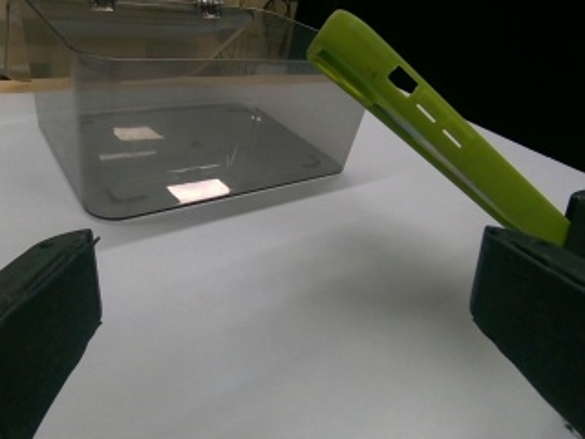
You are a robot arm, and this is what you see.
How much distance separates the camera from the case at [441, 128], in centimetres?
Approx. 14.9 cm.
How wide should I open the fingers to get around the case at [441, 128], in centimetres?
Approx. 2.0 cm.
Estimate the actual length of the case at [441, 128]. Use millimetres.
Approx. 124 mm.
